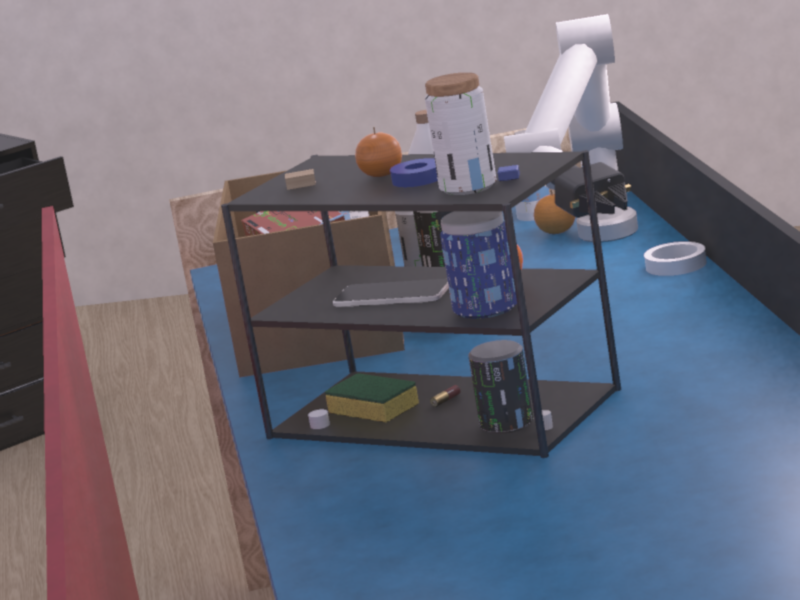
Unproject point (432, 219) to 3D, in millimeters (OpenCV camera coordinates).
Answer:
(53, -130, 3403)

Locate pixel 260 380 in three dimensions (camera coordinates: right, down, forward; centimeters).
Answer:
(-19.6, 11.3, 295.8)

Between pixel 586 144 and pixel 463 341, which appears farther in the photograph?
pixel 586 144

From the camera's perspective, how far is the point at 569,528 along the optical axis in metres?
2.538

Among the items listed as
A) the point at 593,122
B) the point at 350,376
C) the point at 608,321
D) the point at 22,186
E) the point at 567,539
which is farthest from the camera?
the point at 22,186

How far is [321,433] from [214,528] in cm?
157.7

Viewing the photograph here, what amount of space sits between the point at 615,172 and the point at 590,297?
0.766 ft

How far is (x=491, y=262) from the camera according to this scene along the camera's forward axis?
275.1cm

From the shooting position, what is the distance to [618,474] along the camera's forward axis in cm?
266.8

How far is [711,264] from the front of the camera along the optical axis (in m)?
3.410

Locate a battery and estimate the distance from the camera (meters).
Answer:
(445, 396), 2.978 meters

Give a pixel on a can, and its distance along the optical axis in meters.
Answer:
(500,386), 2.811 meters

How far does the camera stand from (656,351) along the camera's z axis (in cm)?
306.9

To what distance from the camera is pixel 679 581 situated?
2.358 m

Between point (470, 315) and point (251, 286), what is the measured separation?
1.787ft

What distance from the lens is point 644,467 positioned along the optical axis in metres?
2.676

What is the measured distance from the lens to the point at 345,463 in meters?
2.852

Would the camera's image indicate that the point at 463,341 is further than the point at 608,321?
Yes

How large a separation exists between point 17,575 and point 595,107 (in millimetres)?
1687
